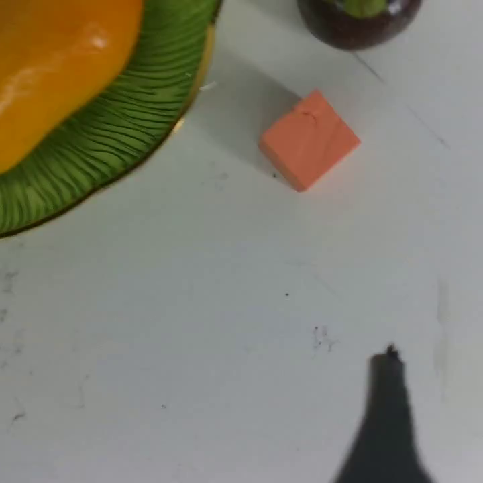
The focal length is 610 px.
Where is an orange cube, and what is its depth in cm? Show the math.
Position in the image: (308, 140)
Edges: (285, 114), (331, 169)
Size in pixels = √((331 - 285)² + (169 - 114)²) = 72 px
Physical size ≈ 3.4 cm
Distance from the camera = focal length × physical size / size in pixels = 610 × 3.4 / 72 = 28.8 cm
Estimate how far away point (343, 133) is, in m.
0.291
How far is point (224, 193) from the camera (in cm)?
32.3
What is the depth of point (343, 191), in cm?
32.7
